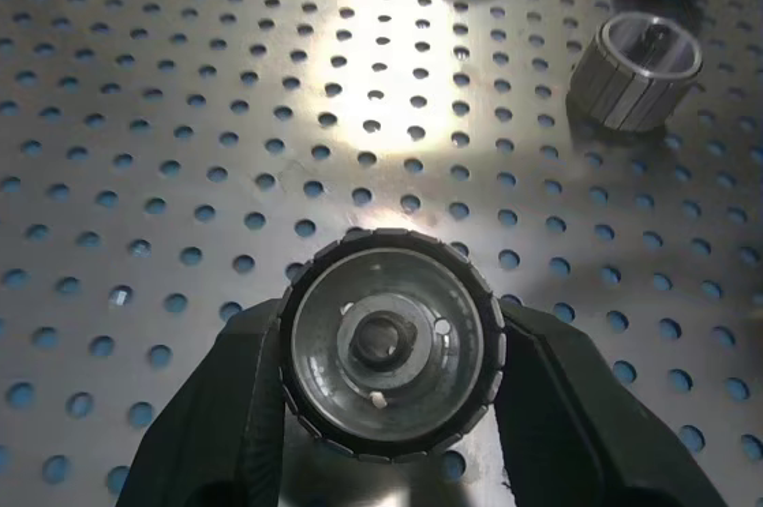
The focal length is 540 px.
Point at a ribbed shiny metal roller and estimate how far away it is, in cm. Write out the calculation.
Location: (640, 64)
Edge pixels: (603, 124), (667, 20)
Span in the image = √((667 − 603)² + (124 − 20)²) = 122 px
Real span ≈ 4.1 cm
Distance = focal length × real span ÷ span in the image = 540 × 4.1 ÷ 122 = 18.1 cm
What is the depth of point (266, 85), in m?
0.187
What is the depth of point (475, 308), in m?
0.093
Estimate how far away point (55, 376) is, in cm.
13.0
